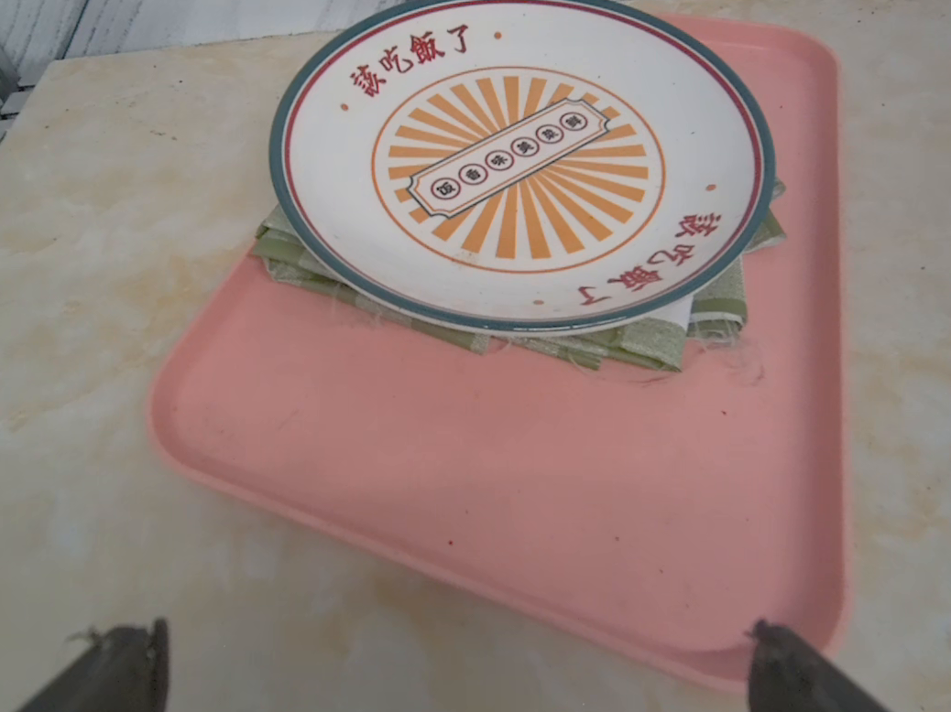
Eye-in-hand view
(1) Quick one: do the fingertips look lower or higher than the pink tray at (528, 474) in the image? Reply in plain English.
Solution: In the image, the fingertips appear lower than the pink tray at (528, 474).
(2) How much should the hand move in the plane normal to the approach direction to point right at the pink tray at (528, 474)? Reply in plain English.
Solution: To line the gripper up with the pink tray at (528, 474) in its own frame, it should move 1.3 inches to the right and 1.9 inches down.
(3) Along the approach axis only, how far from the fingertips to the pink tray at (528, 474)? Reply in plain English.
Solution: I'd say 3.4 inches.
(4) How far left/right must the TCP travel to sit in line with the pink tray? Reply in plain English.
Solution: 1.3 inches to the right, roughly.
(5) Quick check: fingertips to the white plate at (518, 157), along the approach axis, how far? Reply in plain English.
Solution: Roughly 7.8 inches.
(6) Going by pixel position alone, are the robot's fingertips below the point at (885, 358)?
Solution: Yes.
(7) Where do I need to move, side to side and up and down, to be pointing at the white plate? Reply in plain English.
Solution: Shift it 1.6 inches to the right and 0.6 inches up.
